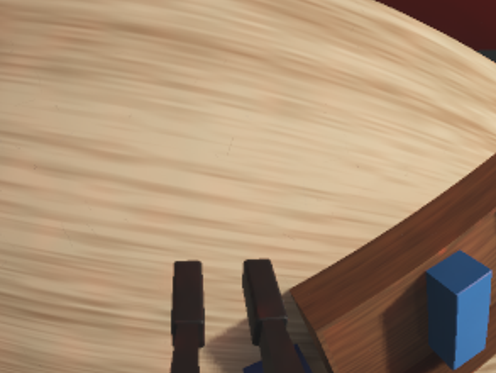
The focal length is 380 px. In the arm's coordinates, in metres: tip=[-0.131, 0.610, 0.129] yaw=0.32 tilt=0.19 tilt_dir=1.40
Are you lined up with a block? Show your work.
Block: pixel (457, 307)
Going straight down, the gripper lands at: (192, 189)
Offset right in the image ≈ 0.185 m
Offset up in the image ≈ -0.083 m
Image right, in the arm's axes = (cos(yaw), sin(yaw)) = (cos(0.32), sin(0.32)) = (0.949, 0.315)
Image up, in the arm's axes = (-sin(yaw), cos(yaw)) = (-0.315, 0.949)
Move = offset right × image right + offset up × image up = 0.185 × (0.949, 0.315) + (-0.083) × (-0.315, 0.949) = (0.202, -0.020) m
Goal = tip + move = (-0.131, 0.610) + (0.202, -0.020) = (0.071, 0.590) m
Distance to move = √(0.202² + (-0.020)²) = 0.203 m
Lined up (within 0.02 m)? 0.203 ≥ 0.02, so no
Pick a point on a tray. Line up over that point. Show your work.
Tray: pixel (398, 322)
Going straight down, the gripper lands at: (192, 189)
Offset right in the image ≈ 0.167 m
Offset up in the image ≈ -0.117 m
Image right, in the arm's axes = (cos(yaw), sin(yaw)) = (cos(0.32), sin(0.32)) = (0.949, 0.315)
Image up, in the arm's axes = (-sin(yaw), cos(yaw)) = (-0.315, 0.949)
Move = offset right × image right + offset up × image up = 0.167 × (0.949, 0.315) + (-0.117) × (-0.315, 0.949) = (0.195, -0.058) m
Goal = tip + move = (-0.131, 0.610) + (0.195, -0.058) = (0.064, 0.552) m
Distance to move = √(0.195² + (-0.058)²) = 0.203 m
Lined up already (within 0.02 m)? 0.203 ≥ 0.02, so no
